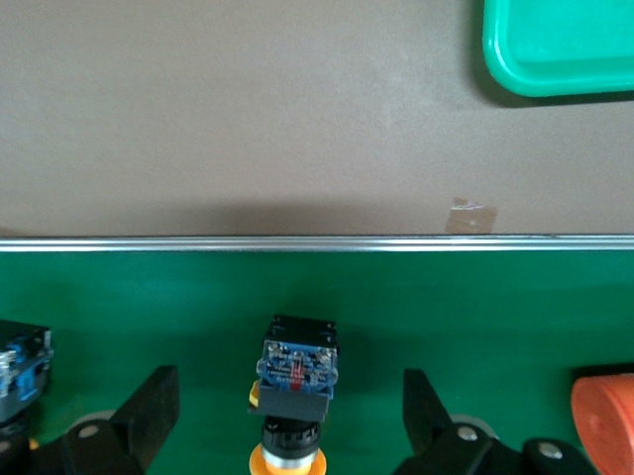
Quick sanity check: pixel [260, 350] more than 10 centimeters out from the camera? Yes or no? yes
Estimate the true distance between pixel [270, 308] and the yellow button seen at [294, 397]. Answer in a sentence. A straight line from pixel [270, 308] to the yellow button seen at [294, 397] would be 4.5 centimeters long.
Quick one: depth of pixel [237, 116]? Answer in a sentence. Pixel [237, 116] lies at roughly 24.3 centimeters from the camera.
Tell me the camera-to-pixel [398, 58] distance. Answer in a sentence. Along the camera's viewing axis, pixel [398, 58] is 22.9 centimeters out.
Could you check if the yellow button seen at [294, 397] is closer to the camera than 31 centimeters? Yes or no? yes
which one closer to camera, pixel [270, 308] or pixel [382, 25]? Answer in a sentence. From the camera's viewpoint, the closer of pixel [270, 308] and pixel [382, 25] is pixel [270, 308].
